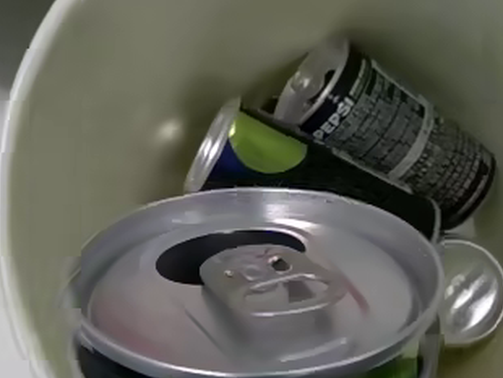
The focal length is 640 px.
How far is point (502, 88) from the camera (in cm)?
28.1
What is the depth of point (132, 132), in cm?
27.1
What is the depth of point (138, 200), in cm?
28.8
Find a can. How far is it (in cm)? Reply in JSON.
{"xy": [336, 94], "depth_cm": 28.7}
